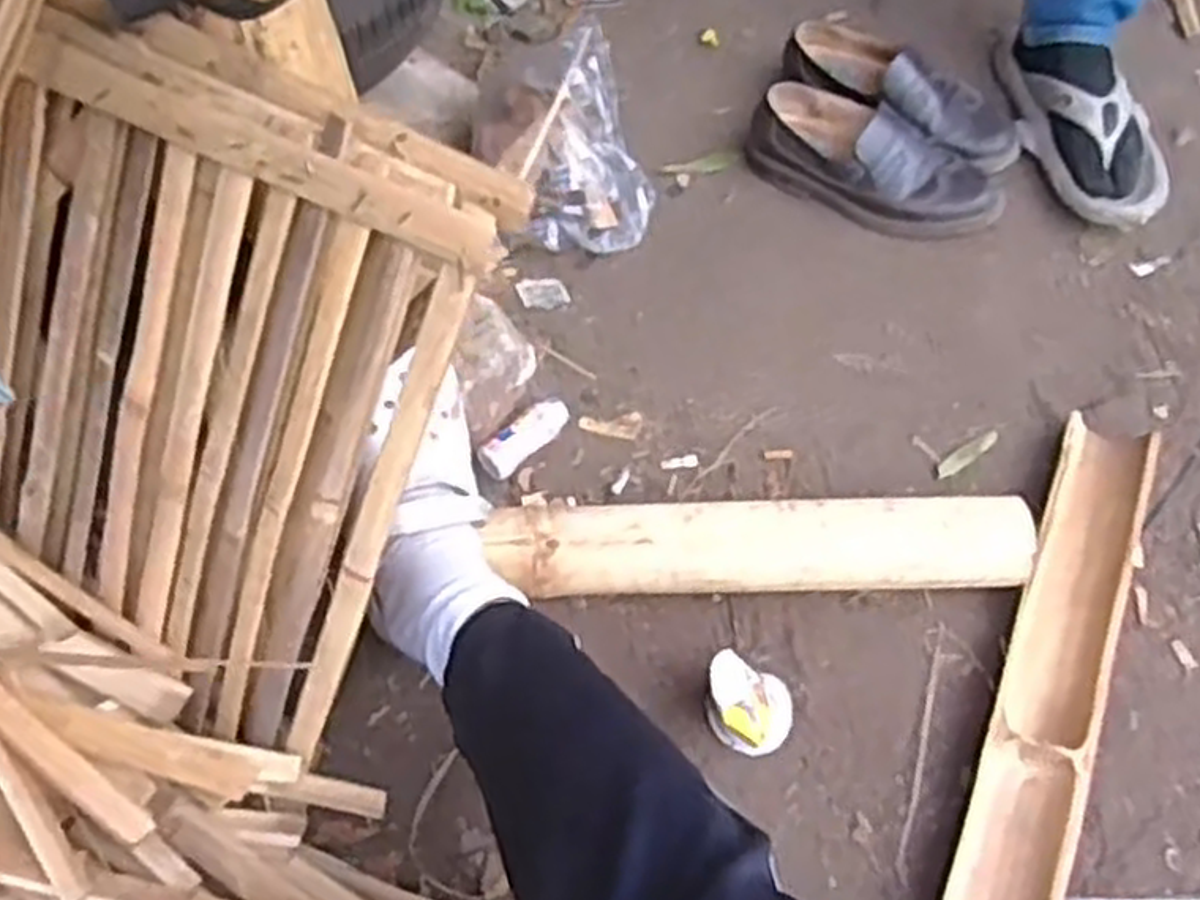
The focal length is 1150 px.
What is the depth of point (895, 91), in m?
1.20
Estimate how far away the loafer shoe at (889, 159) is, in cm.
120.9
